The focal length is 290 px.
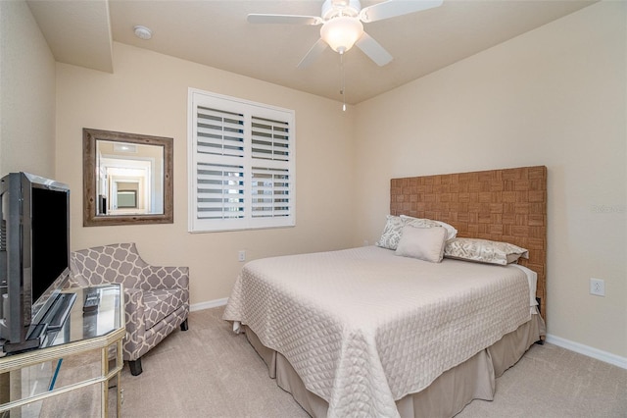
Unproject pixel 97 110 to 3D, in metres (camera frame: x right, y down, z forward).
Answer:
(-1.98, -0.90, 2.62)

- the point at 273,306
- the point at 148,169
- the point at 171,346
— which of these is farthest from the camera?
the point at 148,169

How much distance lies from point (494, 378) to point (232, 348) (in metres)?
1.85

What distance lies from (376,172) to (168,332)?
306cm

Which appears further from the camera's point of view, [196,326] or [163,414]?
[196,326]

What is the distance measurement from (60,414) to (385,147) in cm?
383

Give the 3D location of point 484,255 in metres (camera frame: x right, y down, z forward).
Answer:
(1.38, 0.38, 2.32)

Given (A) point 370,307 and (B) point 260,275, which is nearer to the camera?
(A) point 370,307

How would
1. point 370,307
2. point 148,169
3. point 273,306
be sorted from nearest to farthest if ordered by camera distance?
1. point 370,307
2. point 273,306
3. point 148,169

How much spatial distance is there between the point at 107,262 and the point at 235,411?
65.9 inches

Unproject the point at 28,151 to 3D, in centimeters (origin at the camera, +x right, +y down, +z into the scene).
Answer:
(-174, -35, 175)

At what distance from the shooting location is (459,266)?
2.28m

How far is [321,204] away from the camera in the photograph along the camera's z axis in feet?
13.4

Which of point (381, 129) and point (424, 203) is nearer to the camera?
point (424, 203)

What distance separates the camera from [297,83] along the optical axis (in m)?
3.59

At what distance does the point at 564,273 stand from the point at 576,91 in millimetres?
1451

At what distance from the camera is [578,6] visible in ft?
7.17

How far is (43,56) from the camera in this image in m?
2.07

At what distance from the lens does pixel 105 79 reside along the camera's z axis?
8.70ft

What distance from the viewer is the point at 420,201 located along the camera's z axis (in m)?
3.30

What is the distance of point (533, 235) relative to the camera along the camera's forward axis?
2.41 m

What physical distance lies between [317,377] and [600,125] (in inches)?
106

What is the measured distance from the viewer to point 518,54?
2.57 metres
